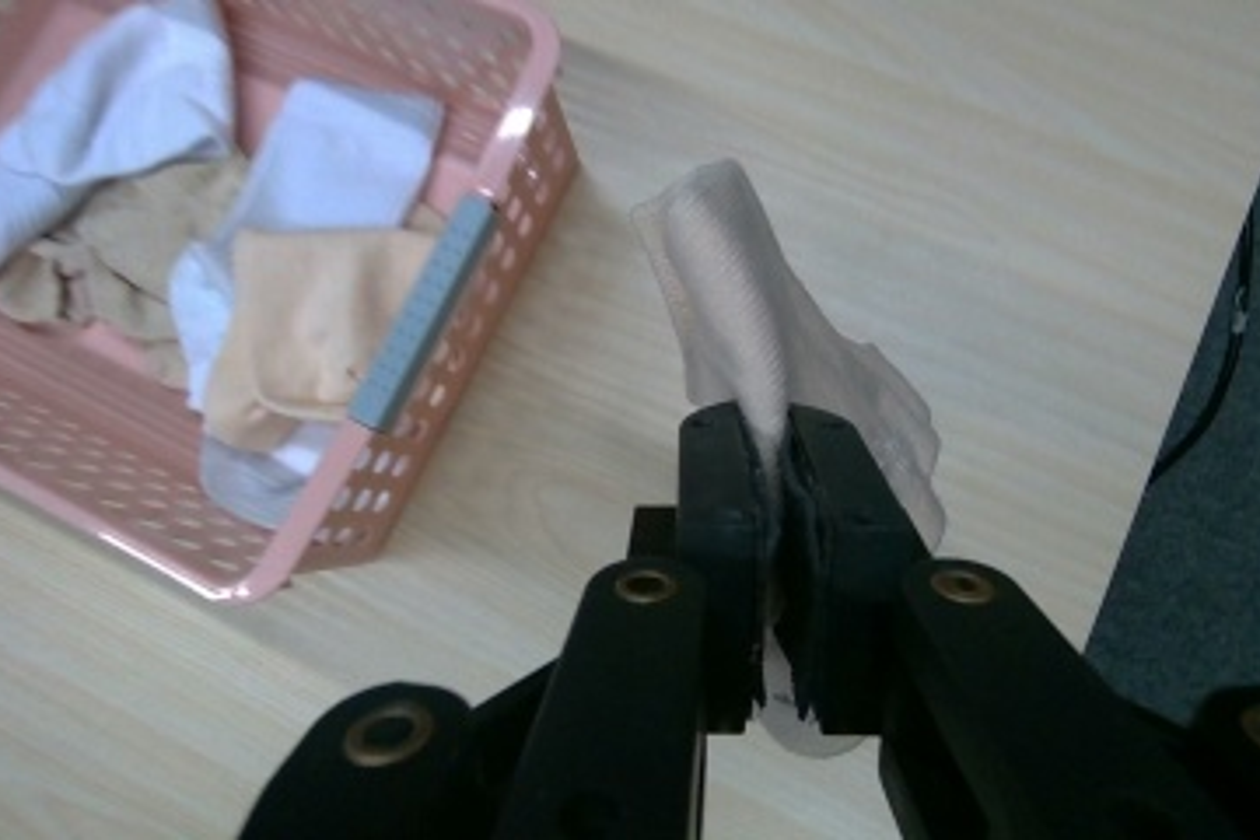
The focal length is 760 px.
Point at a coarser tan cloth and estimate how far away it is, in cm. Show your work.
Position in the image: (323, 285)
Endpoints: (233, 446), (339, 233)
Size in pixels = sqrt((339 - 233)^2 + (446 - 233)^2) = 238 px
Physical size ≈ 9.0 cm
Depth = focal length * physical size / size in pixels = 760 * 9.0 / 238 = 28.7 cm
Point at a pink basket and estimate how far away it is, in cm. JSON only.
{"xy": [75, 432], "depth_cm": 29.8}
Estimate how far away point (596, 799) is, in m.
0.049
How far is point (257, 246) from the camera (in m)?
0.279
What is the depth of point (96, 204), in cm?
32.8
